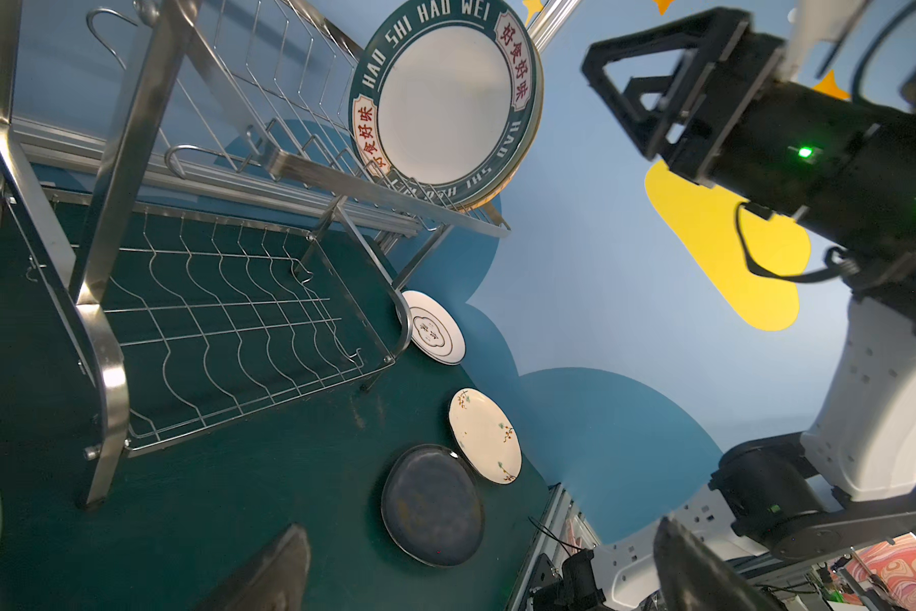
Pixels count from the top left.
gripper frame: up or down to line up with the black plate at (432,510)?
down

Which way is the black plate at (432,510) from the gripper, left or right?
left

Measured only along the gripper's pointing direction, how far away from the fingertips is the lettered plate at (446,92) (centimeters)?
36.7 cm

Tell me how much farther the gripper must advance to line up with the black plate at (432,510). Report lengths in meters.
0.281 m

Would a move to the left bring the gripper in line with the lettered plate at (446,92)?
yes

